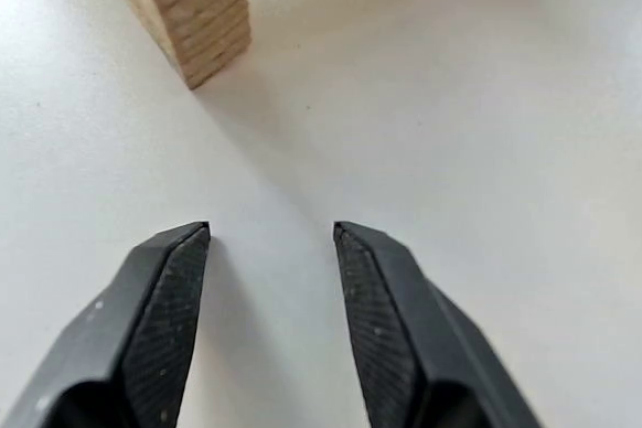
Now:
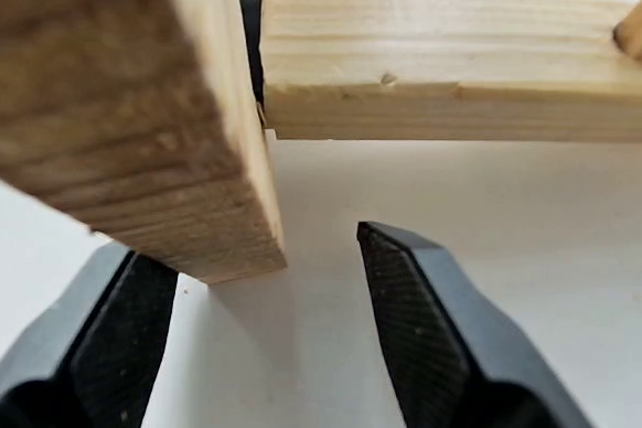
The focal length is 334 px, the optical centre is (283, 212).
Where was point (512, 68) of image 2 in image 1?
out of view
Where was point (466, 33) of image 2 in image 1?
out of view
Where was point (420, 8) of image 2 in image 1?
out of view
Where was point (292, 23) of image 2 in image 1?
out of view
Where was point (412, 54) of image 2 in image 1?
out of view
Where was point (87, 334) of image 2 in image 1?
on the gripper
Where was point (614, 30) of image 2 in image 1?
out of view
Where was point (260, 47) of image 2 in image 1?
out of view
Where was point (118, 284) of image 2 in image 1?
on the gripper
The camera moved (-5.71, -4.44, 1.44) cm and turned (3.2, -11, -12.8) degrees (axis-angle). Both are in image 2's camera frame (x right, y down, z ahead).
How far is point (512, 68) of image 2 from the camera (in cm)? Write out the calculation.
In image 1: out of view, so can't triangulate
Depth by eye: about 7.9 cm
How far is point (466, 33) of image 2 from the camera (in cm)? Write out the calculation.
In image 1: out of view, so can't triangulate
Depth by eye: about 8.1 cm
